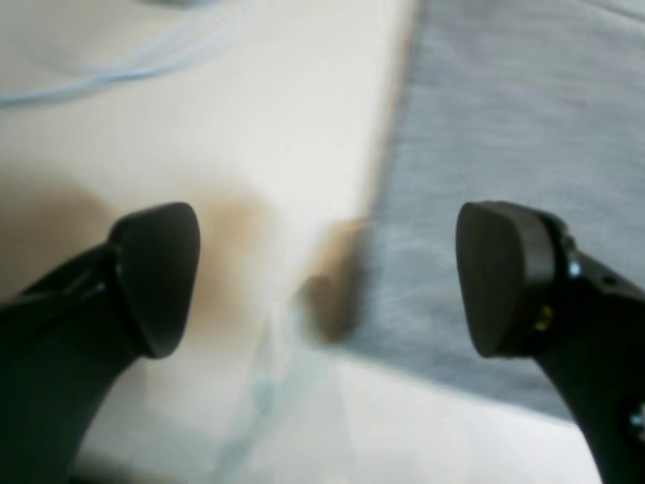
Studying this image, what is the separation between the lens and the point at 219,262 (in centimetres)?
20.8

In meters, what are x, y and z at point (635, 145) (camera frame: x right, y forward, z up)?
(0.198, 0.223, 0.061)

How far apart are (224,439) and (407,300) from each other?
125 millimetres

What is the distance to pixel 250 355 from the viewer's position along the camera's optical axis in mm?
203

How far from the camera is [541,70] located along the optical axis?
226mm

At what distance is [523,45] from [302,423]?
0.263 meters

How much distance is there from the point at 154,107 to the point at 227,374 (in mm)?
154

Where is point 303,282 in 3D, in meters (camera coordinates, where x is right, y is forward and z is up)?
(-0.011, 0.206, -0.023)

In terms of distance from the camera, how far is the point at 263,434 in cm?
19.7

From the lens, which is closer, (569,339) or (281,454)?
(569,339)

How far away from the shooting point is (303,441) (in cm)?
19.6

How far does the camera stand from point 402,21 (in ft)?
0.714

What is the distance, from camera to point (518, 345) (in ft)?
0.239

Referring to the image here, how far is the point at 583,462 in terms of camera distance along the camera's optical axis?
0.188 metres

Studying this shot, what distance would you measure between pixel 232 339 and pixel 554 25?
0.909 ft

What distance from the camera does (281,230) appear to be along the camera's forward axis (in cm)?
21.0

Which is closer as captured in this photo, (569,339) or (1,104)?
(569,339)

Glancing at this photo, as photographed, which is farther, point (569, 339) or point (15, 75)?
point (15, 75)

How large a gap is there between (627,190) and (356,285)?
0.594 ft

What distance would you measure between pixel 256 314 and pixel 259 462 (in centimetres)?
7.9

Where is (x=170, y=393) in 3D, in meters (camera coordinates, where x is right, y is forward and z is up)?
(-0.083, 0.201, -0.083)
